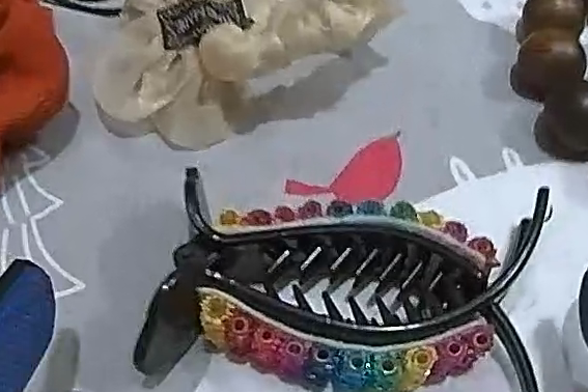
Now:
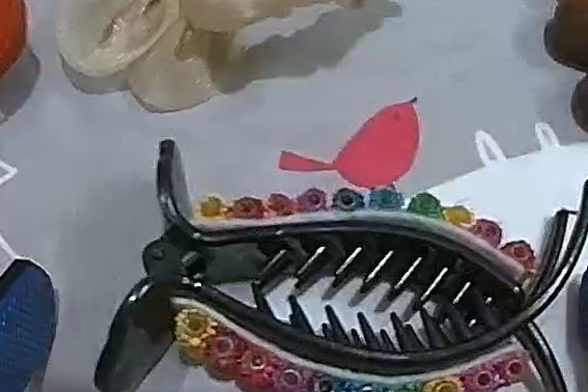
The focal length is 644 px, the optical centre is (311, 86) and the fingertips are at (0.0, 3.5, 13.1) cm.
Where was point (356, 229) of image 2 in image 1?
[345, 230]
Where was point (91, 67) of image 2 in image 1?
[125, 114]
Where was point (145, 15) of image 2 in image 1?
[169, 70]
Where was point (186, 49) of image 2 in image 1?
[204, 96]
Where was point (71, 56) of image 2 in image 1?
[106, 105]
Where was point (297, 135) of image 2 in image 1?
[299, 164]
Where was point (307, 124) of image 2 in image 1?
[308, 156]
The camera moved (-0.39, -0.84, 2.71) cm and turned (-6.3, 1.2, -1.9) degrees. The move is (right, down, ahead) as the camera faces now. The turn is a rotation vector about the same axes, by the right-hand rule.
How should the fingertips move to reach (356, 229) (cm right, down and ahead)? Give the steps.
In image 1: (345, 230)
Lens distortion: small
With the camera's turn undone = (345, 230) rotated by (6.3, -1.2, 1.9) degrees = (327, 158)
Parallax in y = 158 - 229 = -71 px
Pixels from centre = 158 - 86 = 72 px
Depth = (focal length · move down - pixels from centre · move ahead) / parallax = (644 · (-0.84) - 72 · 2.71) / (-71) = (-540.96 - 195.12) / (-71) = -736.08 / (-71) = 10.4 cm
Right of the camera = (x - centre x) · depth / focal length = (356 - 311) · 10.4 / 644 = 0.7 cm
Down from the camera = (y - centre y) · depth / focal length = (229 - 86) · 10.4 / 644 = 2.3 cm
Offset = (right, down, depth) - fingertips = (0.7, 2.3, 10.4) - (0.0, 3.5, 13.1) = (0.7, -1.2, -2.7) cm
Is that point where the fingertips would close? maybe
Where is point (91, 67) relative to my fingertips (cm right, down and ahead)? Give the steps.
In image 1: (125, 114)
Lens distortion: small
With the camera's turn undone = (125, 114) rotated by (6.3, -1.2, 1.9) degrees = (110, 37)
Parallax in y = 37 - 67 = -30 px
Pixels from centre = 37 - 86 = -49 px
Depth = (focal length · move down - pixels from centre · move ahead) / parallax = (644 · (-0.84) - (-49) · 2.71) / (-30) = (-540.96 - (-132.79)) / (-30) = -408.17 / (-30) = 13.6 cm
Right of the camera ≈ -4.9 cm
Down from the camera ≈ -0.4 cm
Offset = (right, down, depth) - fingertips = (-4.9, -0.4, 13.6) - (0.0, 3.5, 13.1) = (-4.9, -3.9, 0.5) cm
Is that point where the fingertips would close? no
